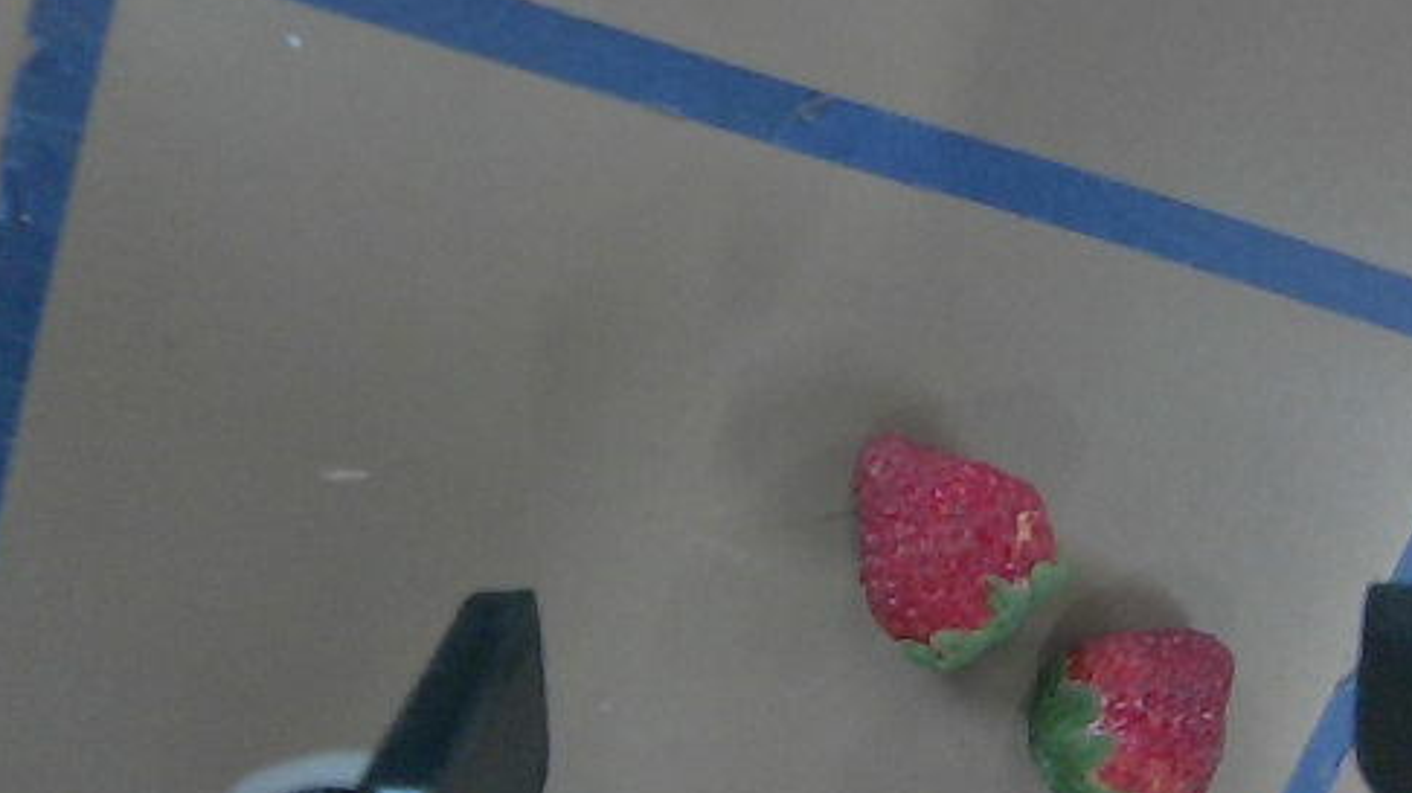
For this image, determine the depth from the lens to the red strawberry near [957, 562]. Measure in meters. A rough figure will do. Around 0.20 m.
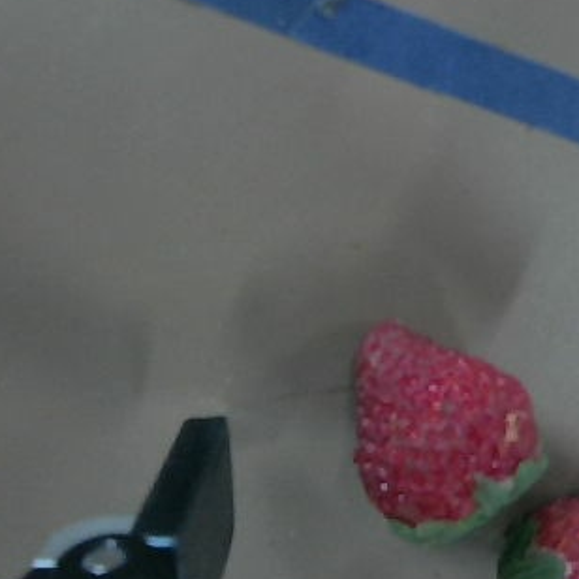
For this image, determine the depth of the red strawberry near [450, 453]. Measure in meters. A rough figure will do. Around 0.14 m.
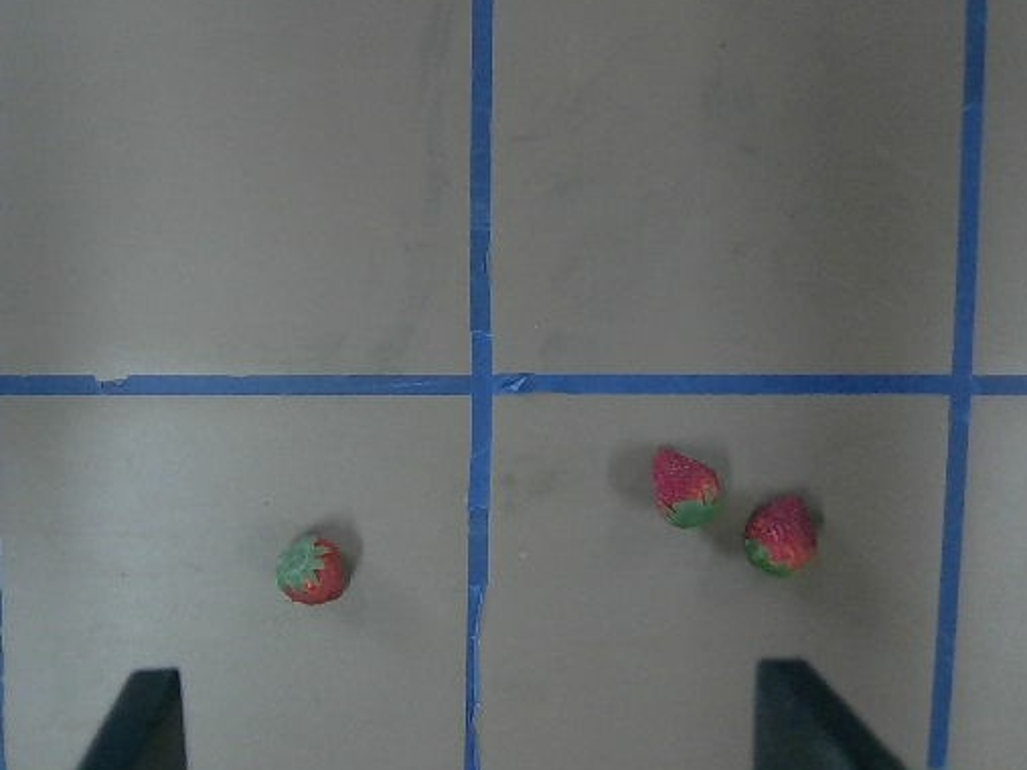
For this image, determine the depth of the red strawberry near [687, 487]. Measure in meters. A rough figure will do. Around 0.43 m.
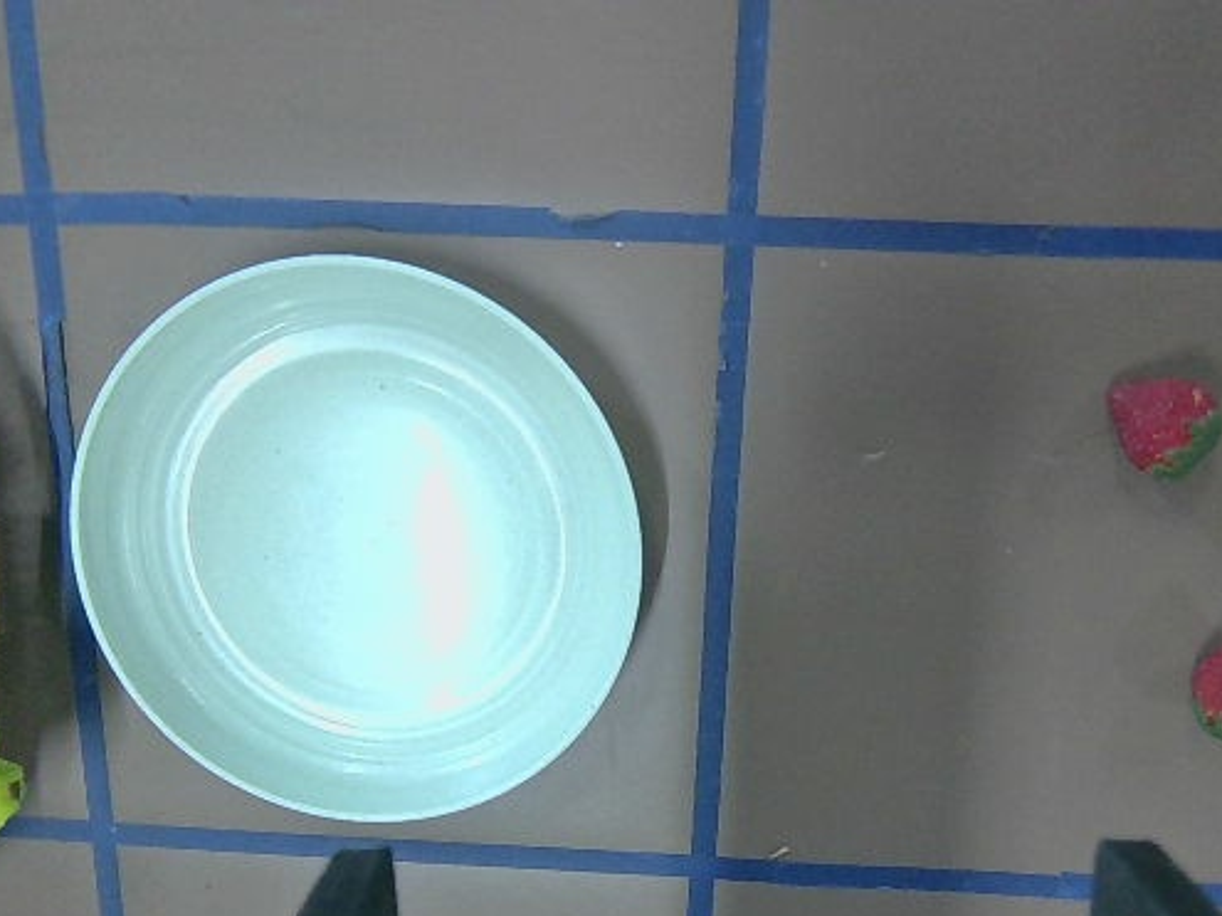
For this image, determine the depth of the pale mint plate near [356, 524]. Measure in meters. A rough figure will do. Around 0.41 m.
